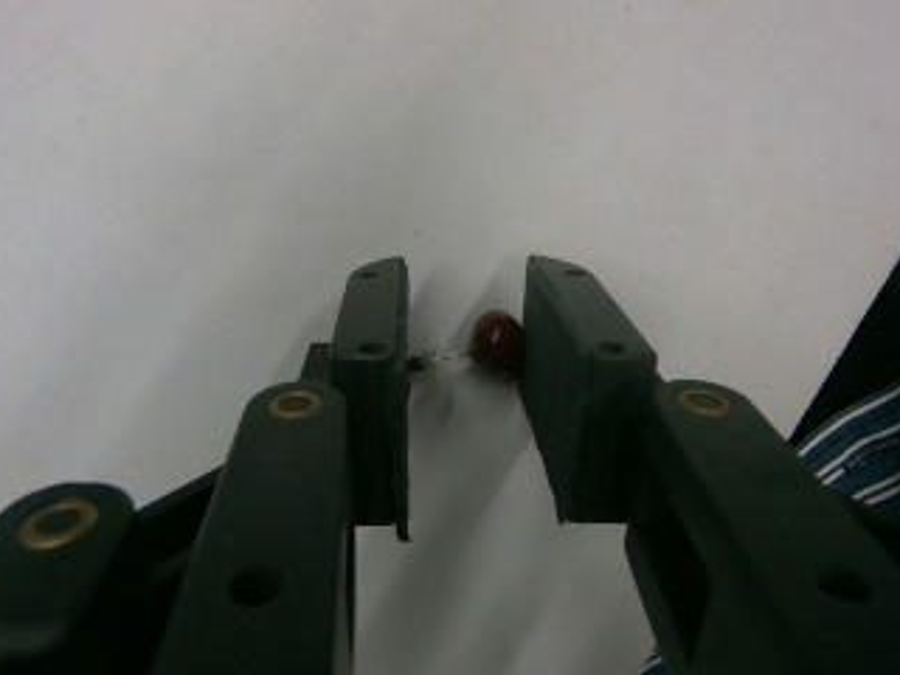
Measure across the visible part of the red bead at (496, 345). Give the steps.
Physical span ≈ 1.1 cm
Endpoints: (496, 310), (496, 372)
Span in the image = 372 − 310 = 62 px
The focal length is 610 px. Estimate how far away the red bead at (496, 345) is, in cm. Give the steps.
Distance = focal length × physical span ÷ span in the image = 610 × 1.1 ÷ 62 = 10.8 cm
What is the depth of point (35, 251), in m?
0.11
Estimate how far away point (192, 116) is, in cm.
11.6
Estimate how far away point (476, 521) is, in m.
0.11
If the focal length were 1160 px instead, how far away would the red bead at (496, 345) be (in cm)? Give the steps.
Distance = focal length × physical span ÷ span in the image = 1160 × 1.1 ÷ 62 = 20.6 cm
